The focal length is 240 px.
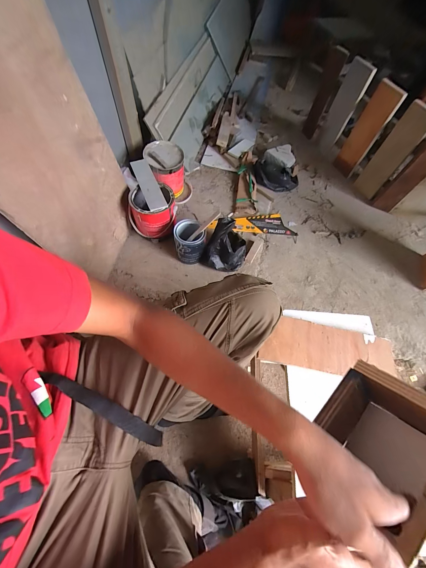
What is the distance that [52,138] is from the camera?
53.5cm

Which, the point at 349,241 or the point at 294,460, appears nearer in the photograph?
the point at 294,460

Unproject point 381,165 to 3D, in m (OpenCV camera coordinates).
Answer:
(0.722, -0.507, 1.029)

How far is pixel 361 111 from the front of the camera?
1040mm

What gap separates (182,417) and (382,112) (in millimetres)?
1300

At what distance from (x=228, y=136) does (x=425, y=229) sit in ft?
3.260

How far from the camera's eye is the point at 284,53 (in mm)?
1670

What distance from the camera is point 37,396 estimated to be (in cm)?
31.2

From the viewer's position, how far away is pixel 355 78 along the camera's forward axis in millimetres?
1007

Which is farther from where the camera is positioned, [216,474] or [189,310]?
[216,474]

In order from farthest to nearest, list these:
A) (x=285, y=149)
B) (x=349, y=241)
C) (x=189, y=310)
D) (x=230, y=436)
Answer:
(x=285, y=149), (x=349, y=241), (x=230, y=436), (x=189, y=310)

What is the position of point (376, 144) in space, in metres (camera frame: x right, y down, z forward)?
(0.698, -0.599, 1.027)

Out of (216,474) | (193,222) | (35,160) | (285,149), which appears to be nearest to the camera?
(35,160)

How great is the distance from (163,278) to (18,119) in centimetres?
52.8

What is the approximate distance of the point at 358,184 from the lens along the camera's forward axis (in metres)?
1.129

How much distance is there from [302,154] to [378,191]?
0.409m

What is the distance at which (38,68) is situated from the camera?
484 millimetres

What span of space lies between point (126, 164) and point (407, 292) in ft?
3.943

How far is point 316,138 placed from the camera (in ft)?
4.143

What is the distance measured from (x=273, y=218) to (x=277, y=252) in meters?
0.157

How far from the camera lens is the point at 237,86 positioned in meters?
1.443

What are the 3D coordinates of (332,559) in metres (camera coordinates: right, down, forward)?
(0.135, 0.310, 0.270)
